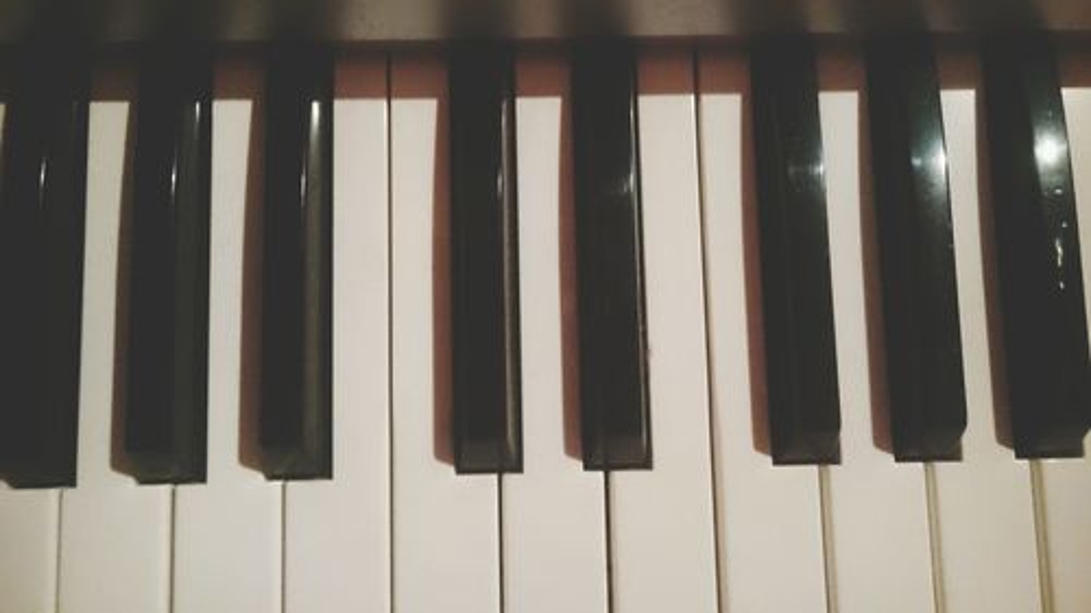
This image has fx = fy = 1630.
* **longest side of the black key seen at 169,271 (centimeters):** 9.2
